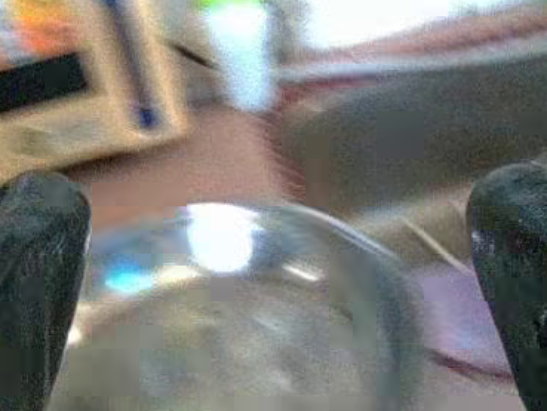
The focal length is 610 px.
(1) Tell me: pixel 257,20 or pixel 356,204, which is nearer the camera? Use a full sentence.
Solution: Between pixel 257,20 and pixel 356,204, the one closer to the camera is pixel 257,20.
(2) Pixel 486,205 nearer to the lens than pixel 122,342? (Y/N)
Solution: Y
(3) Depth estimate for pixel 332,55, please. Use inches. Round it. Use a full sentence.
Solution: Pixel 332,55 sits 21 inches from the camera.
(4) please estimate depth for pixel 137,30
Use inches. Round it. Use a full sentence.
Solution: Pixel 137,30 is at a depth of 14 inches.
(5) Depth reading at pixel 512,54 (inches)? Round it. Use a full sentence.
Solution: The range from the camera to pixel 512,54 is 20 inches.
